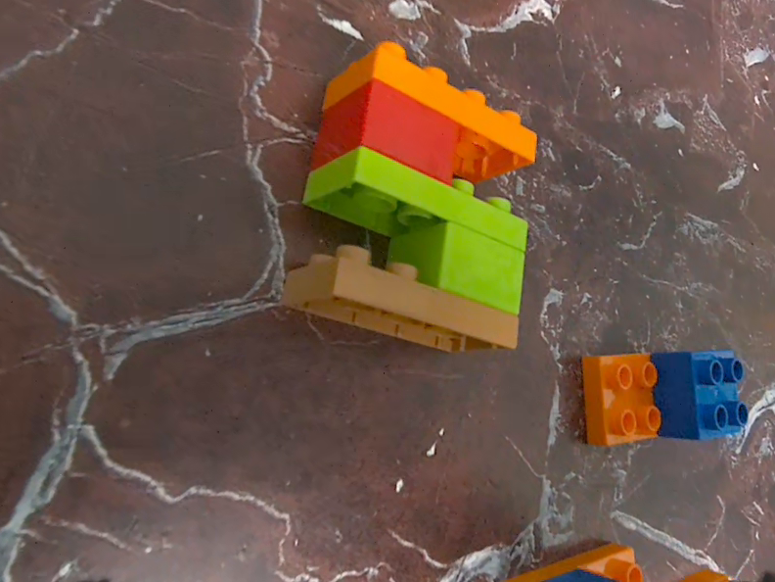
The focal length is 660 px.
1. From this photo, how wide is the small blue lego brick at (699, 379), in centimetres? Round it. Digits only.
4
